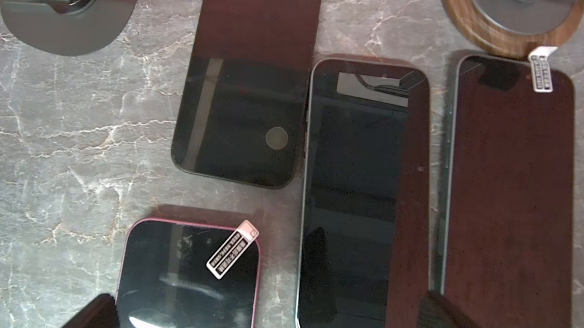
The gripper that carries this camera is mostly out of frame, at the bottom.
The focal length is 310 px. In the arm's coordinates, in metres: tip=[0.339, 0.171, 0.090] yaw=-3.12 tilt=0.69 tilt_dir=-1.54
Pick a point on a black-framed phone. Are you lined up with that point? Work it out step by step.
Black-framed phone: pixel (363, 202)
Where the gripper would land if lowered straight down: (261, 270)
Gap right in the picture ≈ 0.056 m
Gap up in the picture ≈ 0.032 m
Picture right, in the arm's axes = (cos(yaw), sin(yaw)) = (cos(-3.12), sin(-3.12)) = (-1.000, -0.022)
Picture up, in the arm's axes = (-sin(yaw), cos(yaw)) = (0.022, -1.000)
Move = gap right · picture right + gap up · picture up = 0.056 · (-1.000, -0.022) + 0.032 · (0.022, -1.000) = (-0.055, -0.033) m
New position = tip + move = (0.339, 0.171) + (-0.055, -0.033) = (0.284, 0.138) m
Length of the move = √((-0.055)² + (-0.033)²) = 0.064 m
Lined up (within 0.02 m)? 0.064 ≥ 0.02, so no
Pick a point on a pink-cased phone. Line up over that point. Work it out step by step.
Pink-cased phone: pixel (185, 322)
Where the gripper would land if lowered straight down: (261, 270)
Gap right in the picture ≈ -0.039 m
Gap up in the picture ≈ -0.023 m
Picture right, in the arm's axes = (cos(yaw), sin(yaw)) = (cos(-3.12), sin(-3.12)) = (-1.000, -0.022)
Picture up, in the arm's axes = (-sin(yaw), cos(yaw)) = (0.022, -1.000)
Move = gap right · picture right + gap up · picture up = -0.039 · (-1.000, -0.022) + (-0.023) · (0.022, -1.000) = (0.038, 0.024) m
New position = tip + move = (0.339, 0.171) + (0.038, 0.024) = (0.377, 0.195) m
Length of the move = √(0.038² + 0.024²) = 0.045 m
Lined up before moving (within 0.02 m)? 0.045 ≥ 0.02, so no
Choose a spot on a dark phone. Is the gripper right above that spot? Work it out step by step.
Dark phone: pixel (247, 58)
Where the gripper would land if lowered straight down: (261, 270)
Gap right in the picture ≈ -0.009 m
Gap up in the picture ≈ 0.110 m
Picture right, in the arm's axes = (cos(yaw), sin(yaw)) = (cos(-3.12), sin(-3.12)) = (-1.000, -0.022)
Picture up, in the arm's axes = (-sin(yaw), cos(yaw)) = (0.022, -1.000)
Move = gap right · picture right + gap up · picture up = -0.009 · (-1.000, -0.022) + 0.110 · (0.022, -1.000) = (0.011, -0.110) m
New position = tip + move = (0.339, 0.171) + (0.011, -0.110) = (0.350, 0.061) m
Length of the move = √(0.011² + (-0.110)²) = 0.111 m
Lined up (within 0.02 m)? 0.111 ≥ 0.02, so no
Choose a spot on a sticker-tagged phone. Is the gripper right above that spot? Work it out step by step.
Sticker-tagged phone: pixel (507, 192)
Where the gripper would land if lowered straight down: (261, 270)
Gap right in the picture ≈ 0.140 m
Gap up in the picture ≈ 0.037 m
Picture right, in the arm's axes = (cos(yaw), sin(yaw)) = (cos(-3.12), sin(-3.12)) = (-1.000, -0.022)
Picture up, in the arm's axes = (-sin(yaw), cos(yaw)) = (0.022, -1.000)
Move = gap right · picture right + gap up · picture up = 0.140 · (-1.000, -0.022) + 0.037 · (0.022, -1.000) = (-0.139, -0.040) m
New position = tip + move = (0.339, 0.171) + (-0.139, -0.040) = (0.200, 0.131) m
Length of the move = √((-0.139)² + (-0.040)²) = 0.145 m
Lined up (within 0.02 m)? 0.145 ≥ 0.02, so no
